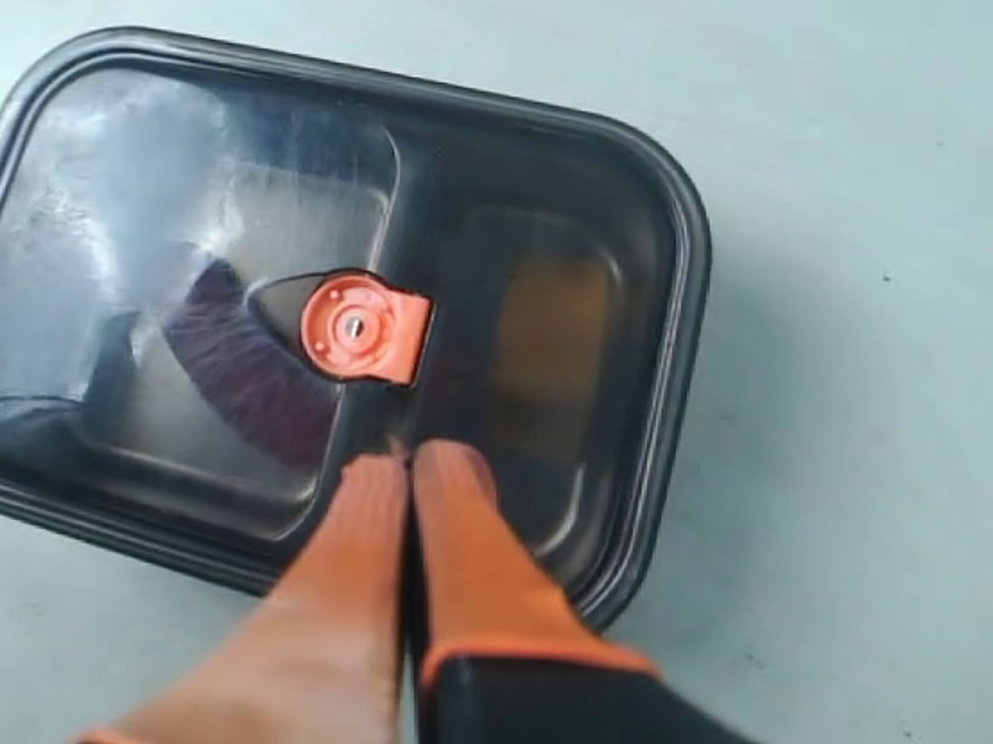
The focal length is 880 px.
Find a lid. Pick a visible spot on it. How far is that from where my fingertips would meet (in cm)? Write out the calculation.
Where the fingertips would meet: at (412, 510), depth ≈ 12.0 cm
Lid: at (237, 269), depth ≈ 25.8 cm
Ahead = object depth − fingertip depth = 25.8 − 12.0 = 13.8 cm
Right of the fingertips ≈ -5.2 cm
Down from the fingertips ≈ -3.4 cm
Total distance = √(ahead² + right² + down²) = √(13.8² + (-5.2)² + (-3.4)²) = 15.1 cm
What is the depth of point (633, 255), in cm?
24.4
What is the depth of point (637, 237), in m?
0.245
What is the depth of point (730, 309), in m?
0.305
